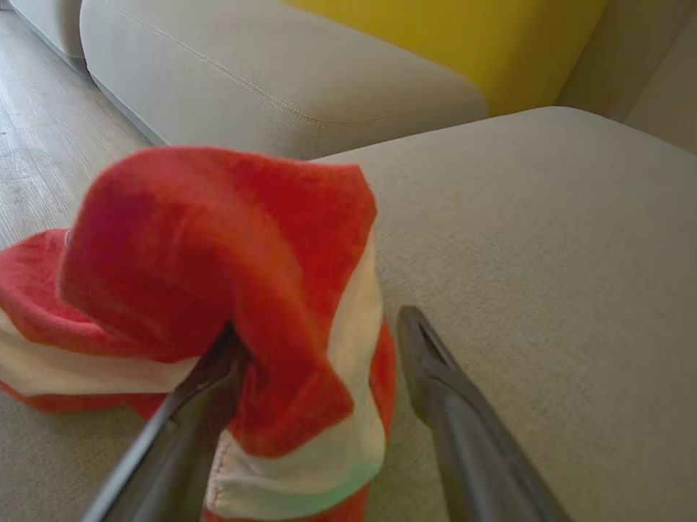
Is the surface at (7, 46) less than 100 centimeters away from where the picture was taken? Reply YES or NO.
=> NO
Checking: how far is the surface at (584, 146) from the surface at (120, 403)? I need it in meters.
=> around 0.56 meters
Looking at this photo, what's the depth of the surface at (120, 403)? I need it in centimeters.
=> around 14 centimeters
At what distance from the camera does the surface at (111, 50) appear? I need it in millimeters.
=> around 883 millimeters
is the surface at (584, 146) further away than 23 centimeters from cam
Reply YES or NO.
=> YES
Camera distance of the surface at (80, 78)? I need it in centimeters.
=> around 124 centimeters
